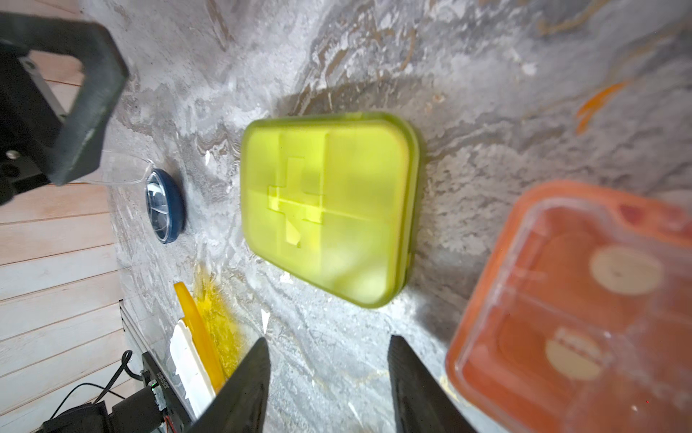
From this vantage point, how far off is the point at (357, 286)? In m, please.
Somewhere near 0.096 m.

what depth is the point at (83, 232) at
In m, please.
0.523 m from the camera.

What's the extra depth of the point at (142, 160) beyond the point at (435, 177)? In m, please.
Estimated 0.226 m.

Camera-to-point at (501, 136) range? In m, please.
The point at (501, 136) sits about 0.078 m away.

